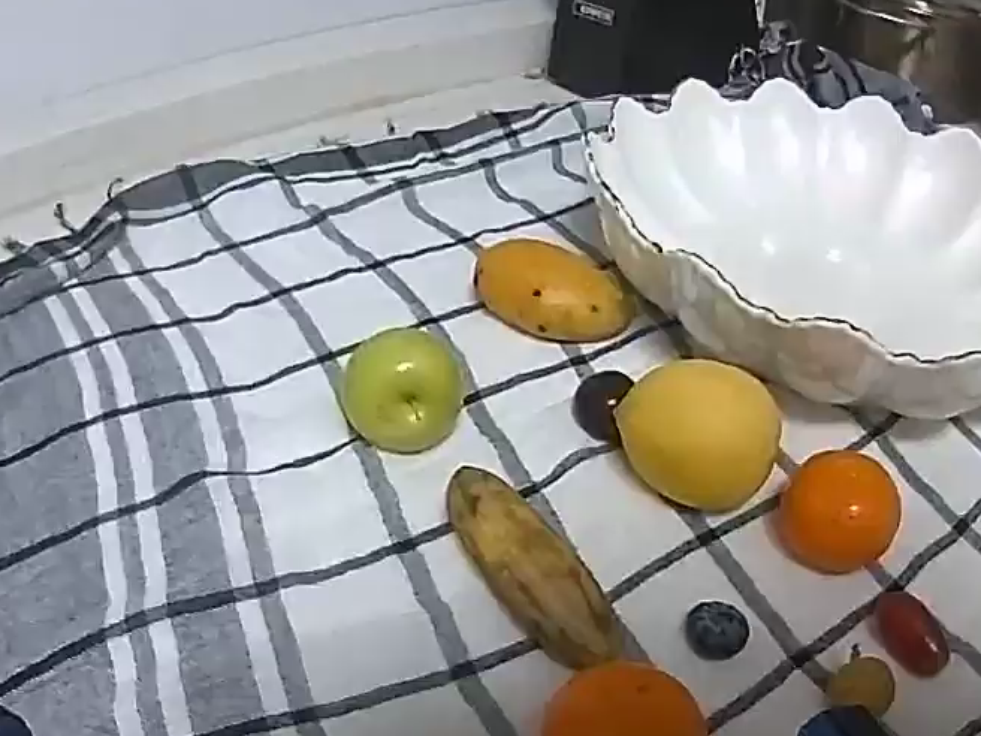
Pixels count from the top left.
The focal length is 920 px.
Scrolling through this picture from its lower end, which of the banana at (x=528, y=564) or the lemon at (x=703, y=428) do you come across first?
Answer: the banana
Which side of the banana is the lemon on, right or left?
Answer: right
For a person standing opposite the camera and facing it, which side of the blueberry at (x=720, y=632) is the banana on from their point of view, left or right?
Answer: right
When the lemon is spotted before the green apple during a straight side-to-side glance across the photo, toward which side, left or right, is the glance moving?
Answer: left
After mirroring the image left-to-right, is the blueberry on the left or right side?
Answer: left
